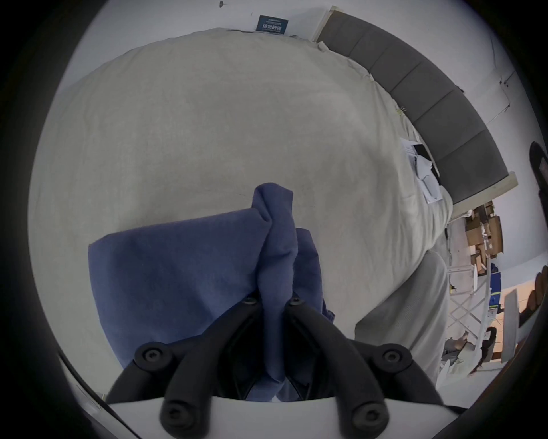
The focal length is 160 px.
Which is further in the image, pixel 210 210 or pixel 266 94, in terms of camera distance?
pixel 266 94

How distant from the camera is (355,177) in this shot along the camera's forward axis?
9.19 inches

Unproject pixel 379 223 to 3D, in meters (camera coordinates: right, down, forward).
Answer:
(0.165, 0.006, 0.222)

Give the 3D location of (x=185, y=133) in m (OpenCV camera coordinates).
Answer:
(-0.118, -0.116, 0.175)

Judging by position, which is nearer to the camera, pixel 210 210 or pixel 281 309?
pixel 281 309

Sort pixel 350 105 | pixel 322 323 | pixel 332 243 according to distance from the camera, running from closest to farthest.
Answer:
pixel 322 323 < pixel 332 243 < pixel 350 105

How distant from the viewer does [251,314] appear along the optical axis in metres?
0.08

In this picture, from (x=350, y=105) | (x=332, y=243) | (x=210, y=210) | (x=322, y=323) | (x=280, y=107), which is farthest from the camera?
(x=350, y=105)

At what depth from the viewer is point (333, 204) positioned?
20.6cm

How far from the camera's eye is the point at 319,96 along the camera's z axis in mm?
274

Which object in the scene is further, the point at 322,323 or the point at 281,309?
the point at 281,309

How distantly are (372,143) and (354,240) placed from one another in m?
0.23

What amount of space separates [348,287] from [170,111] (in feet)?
1.17

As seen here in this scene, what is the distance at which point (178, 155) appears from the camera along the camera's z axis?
0.17 metres

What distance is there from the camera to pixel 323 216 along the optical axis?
0.20 meters

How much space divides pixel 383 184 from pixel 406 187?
0.10 m

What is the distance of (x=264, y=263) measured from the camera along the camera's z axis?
0.10m

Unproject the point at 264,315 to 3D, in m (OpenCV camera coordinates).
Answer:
(-0.006, 0.057, 0.086)

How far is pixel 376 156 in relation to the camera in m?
0.27

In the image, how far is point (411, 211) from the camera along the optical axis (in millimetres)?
263

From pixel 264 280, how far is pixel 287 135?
0.20 meters

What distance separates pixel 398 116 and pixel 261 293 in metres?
0.67

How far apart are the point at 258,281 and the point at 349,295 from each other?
0.15m
